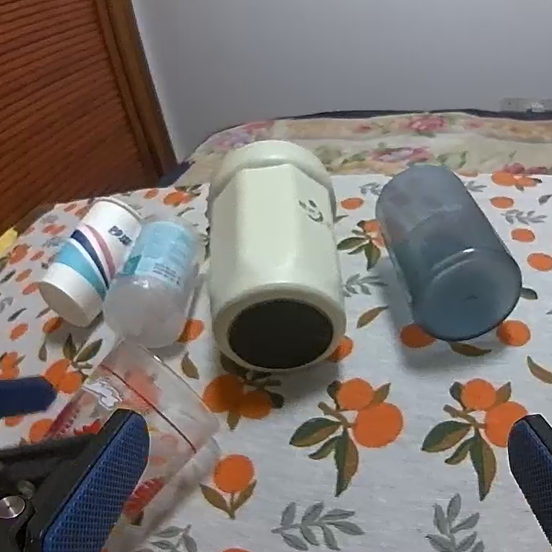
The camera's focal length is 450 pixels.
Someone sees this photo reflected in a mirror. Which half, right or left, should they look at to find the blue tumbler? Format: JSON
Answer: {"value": "left"}
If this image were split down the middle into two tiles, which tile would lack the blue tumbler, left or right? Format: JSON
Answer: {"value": "left"}
